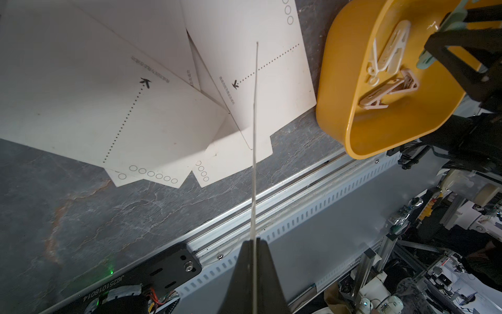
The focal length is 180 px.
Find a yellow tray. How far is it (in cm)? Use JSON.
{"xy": [372, 131], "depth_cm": 24.9}
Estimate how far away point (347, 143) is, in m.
0.190
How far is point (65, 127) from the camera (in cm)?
13.1
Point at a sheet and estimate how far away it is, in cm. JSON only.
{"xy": [95, 105], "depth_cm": 13.3}
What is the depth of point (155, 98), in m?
0.148
